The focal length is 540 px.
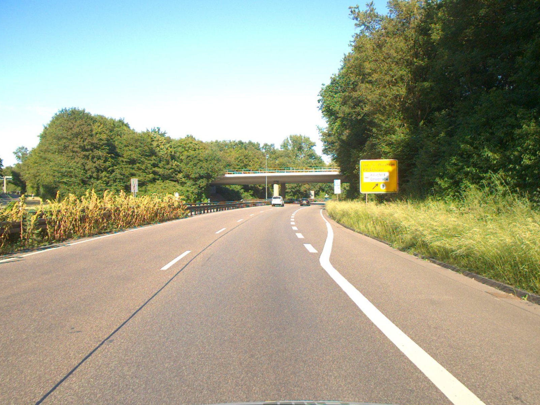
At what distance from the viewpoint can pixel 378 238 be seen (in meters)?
20.2

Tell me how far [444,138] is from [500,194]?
10462 mm

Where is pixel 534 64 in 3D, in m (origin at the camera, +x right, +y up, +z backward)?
(10.58, 5.27, -21.65)

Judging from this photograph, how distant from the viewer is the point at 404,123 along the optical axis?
141ft

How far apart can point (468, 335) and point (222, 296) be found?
3497 millimetres

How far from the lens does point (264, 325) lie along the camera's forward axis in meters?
6.27

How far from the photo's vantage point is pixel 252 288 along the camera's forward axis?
8861 millimetres

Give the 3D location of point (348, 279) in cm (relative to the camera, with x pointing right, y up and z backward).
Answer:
(144, -135, -996)

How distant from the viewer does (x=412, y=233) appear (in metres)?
16.4

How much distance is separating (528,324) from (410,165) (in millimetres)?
31191

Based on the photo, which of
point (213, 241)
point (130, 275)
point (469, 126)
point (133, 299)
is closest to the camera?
point (133, 299)

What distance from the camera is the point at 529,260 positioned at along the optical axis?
9719 millimetres

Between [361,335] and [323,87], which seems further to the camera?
[323,87]

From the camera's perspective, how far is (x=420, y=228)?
16109 mm

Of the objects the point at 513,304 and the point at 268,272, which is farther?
the point at 268,272

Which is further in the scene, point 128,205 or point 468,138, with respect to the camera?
point 128,205

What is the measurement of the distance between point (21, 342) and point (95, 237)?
12.1 meters

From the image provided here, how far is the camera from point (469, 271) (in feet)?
38.9

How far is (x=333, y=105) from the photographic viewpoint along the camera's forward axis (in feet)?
192

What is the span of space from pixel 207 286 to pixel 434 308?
11.8ft

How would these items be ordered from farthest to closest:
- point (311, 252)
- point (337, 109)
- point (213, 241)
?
point (337, 109)
point (213, 241)
point (311, 252)

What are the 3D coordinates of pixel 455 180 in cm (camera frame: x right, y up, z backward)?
(872, 99, -2557)

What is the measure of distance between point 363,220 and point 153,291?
2005 centimetres
